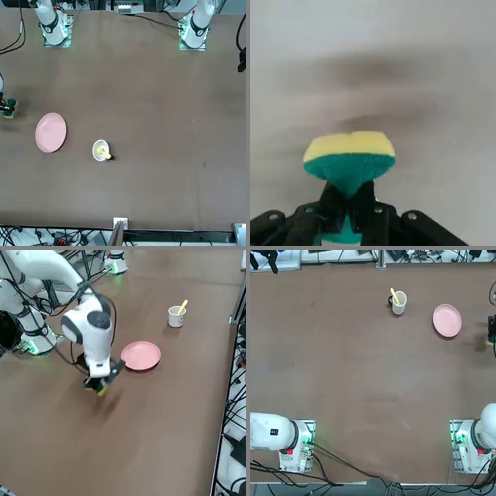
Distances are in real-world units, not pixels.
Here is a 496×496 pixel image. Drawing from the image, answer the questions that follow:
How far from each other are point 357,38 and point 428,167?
159 millimetres

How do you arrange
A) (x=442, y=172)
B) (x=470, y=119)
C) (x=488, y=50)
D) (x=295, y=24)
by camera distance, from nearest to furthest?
(x=295, y=24) → (x=488, y=50) → (x=470, y=119) → (x=442, y=172)

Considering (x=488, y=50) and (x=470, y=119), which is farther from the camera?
(x=470, y=119)

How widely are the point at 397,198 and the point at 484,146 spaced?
0.118 meters

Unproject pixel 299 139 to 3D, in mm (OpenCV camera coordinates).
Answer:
(-78, 18, 207)

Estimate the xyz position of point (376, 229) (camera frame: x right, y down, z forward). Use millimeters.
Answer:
(1, 47, 86)

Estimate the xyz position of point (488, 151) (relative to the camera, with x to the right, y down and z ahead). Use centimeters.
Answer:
(13.1, 3.2, 22.9)

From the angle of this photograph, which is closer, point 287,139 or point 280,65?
point 280,65

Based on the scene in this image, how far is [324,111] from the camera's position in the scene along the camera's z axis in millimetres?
197

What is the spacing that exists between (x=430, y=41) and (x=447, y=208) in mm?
205

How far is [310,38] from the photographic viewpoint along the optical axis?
6.75 inches

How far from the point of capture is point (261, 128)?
0.199 metres

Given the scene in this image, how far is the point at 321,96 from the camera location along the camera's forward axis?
0.629ft

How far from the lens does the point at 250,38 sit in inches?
6.59

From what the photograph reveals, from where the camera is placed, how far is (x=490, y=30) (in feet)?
0.593

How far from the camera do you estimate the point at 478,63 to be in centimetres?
19.1

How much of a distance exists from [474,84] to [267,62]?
19.8 centimetres

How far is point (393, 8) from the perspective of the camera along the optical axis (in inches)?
6.60

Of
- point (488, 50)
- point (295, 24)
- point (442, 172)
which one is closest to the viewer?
point (295, 24)

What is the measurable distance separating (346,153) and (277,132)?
0.364 ft

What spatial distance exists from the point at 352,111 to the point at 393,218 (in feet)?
0.390

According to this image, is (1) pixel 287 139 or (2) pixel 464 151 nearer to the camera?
(1) pixel 287 139

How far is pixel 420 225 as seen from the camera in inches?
3.63
